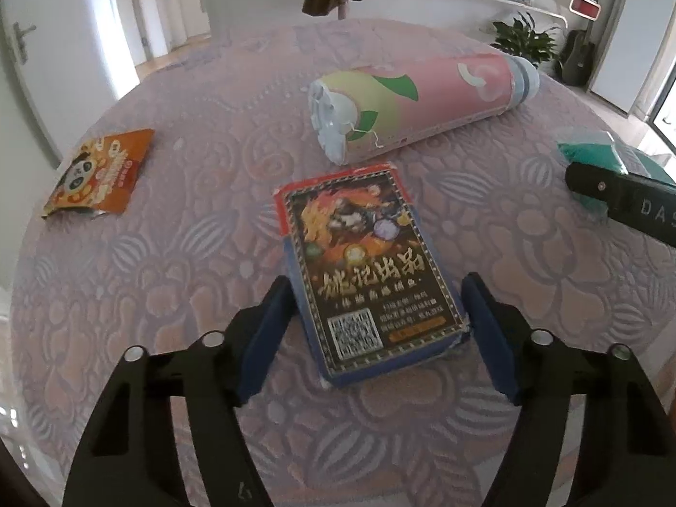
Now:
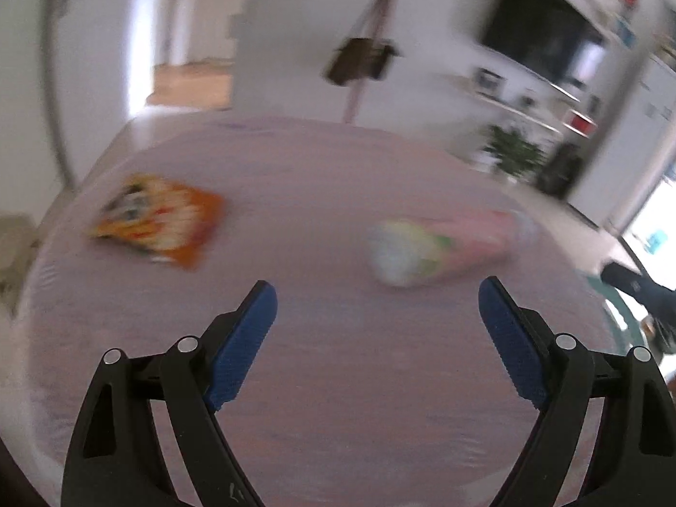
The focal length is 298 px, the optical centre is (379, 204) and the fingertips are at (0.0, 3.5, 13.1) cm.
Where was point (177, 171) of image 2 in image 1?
[118, 125]
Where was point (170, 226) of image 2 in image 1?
[103, 179]
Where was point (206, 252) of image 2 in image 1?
[135, 191]
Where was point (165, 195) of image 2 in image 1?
[103, 152]
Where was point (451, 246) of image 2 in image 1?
[405, 91]
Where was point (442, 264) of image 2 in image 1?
[401, 118]
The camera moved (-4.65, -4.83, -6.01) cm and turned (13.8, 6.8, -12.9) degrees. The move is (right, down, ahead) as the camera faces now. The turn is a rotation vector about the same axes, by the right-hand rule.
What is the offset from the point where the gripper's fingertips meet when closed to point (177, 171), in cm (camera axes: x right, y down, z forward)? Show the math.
In image 1: (118, 125)
Lens distortion: too large to triangulate
Estimated depth ≈ 23.4 cm
Right of the camera ≈ -19.2 cm
Down from the camera ≈ -3.2 cm
Offset = (right, down, depth) − fingertips = (-19.2, -3.2, 23.4) − (0.0, 3.5, 13.1) = (-19.2, -6.7, 10.3) cm
Would closing now pinch that exact spot? no
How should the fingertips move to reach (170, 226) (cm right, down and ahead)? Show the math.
In image 1: (103, 179)
Lens distortion: too large to triangulate
Estimated depth ≈ 18.3 cm
Right of the camera ≈ -15.7 cm
Down from the camera ≈ 1.7 cm
Offset = (right, down, depth) − fingertips = (-15.7, 1.7, 18.3) − (0.0, 3.5, 13.1) = (-15.7, -1.8, 5.2) cm
Would closing now pinch that exact spot? no
